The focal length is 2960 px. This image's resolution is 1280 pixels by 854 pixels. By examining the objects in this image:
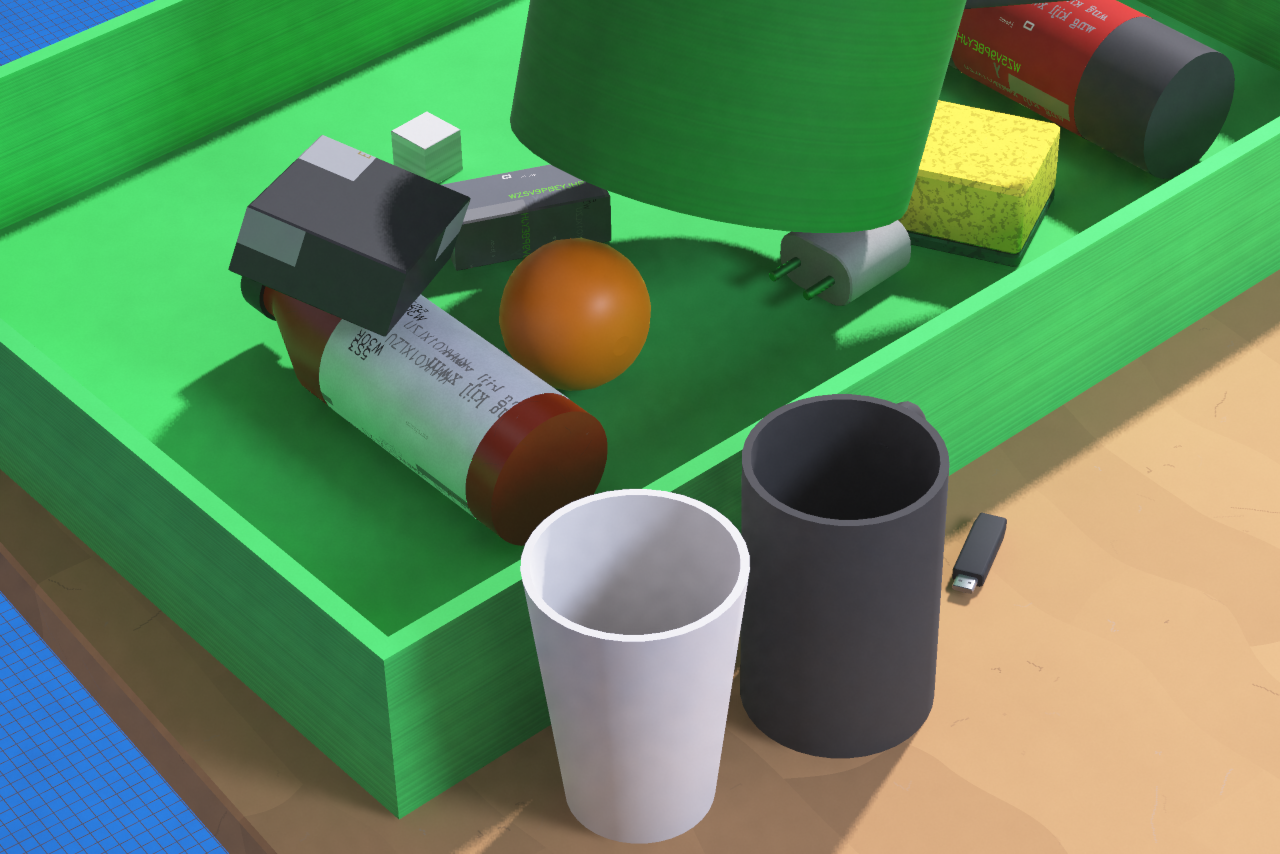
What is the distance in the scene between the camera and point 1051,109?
4.297ft

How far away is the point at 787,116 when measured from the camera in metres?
1.107

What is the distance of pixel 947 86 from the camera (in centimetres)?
136.3

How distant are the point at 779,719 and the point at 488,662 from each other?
0.106m

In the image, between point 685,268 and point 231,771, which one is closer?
point 231,771

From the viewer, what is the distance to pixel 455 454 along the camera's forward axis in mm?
1097

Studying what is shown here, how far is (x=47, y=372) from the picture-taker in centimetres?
108.9

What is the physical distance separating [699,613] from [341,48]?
47.0 centimetres

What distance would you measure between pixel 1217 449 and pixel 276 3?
1.545ft

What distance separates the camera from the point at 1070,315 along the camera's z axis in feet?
3.792

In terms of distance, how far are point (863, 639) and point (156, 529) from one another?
0.858 feet

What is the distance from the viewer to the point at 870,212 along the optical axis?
1148 millimetres

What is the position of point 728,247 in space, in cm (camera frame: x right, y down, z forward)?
(3.8, -7.7, 126.7)

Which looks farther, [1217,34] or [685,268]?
[1217,34]

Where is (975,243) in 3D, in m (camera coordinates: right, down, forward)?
(0.142, -0.078, 1.252)

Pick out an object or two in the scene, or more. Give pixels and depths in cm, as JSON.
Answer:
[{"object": "cup", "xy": [637, 688], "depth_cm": 94.5}, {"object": "charger", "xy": [843, 261], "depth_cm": 121.6}]

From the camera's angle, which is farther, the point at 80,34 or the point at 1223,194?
the point at 80,34

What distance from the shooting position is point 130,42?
1.286m
